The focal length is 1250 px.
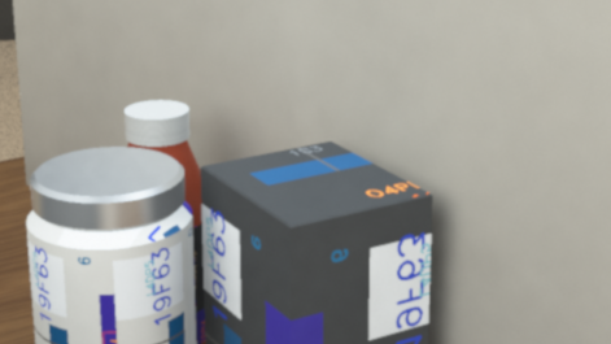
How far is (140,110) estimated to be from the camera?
576 millimetres

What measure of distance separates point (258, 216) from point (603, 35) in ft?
0.487

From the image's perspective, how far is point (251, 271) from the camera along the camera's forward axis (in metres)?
0.505

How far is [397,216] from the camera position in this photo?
49.3 centimetres

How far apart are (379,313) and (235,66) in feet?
0.566

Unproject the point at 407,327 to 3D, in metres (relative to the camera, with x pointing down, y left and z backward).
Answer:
(0.063, -0.042, -0.514)

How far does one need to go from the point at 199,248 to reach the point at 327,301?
0.117 meters

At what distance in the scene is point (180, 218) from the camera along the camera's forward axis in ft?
1.654

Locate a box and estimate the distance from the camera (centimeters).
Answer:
[315,299], 48.5 centimeters

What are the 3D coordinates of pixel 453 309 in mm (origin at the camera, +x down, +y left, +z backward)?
(58, -62, -531)

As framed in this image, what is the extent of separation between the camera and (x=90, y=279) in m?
0.486

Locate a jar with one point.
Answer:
[113, 299]

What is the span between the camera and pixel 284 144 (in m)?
0.602

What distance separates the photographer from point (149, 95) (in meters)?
0.694

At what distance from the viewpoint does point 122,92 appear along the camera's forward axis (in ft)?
2.357
